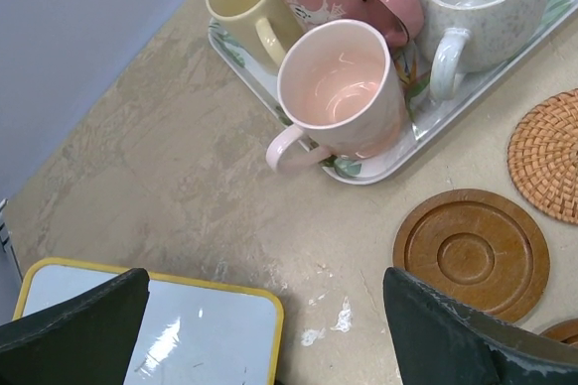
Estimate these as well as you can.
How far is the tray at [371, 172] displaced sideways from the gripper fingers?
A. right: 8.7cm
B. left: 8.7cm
A
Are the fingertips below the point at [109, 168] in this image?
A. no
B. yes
B
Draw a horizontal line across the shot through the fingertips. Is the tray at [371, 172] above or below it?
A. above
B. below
A
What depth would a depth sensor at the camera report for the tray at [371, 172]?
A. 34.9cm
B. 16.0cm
A
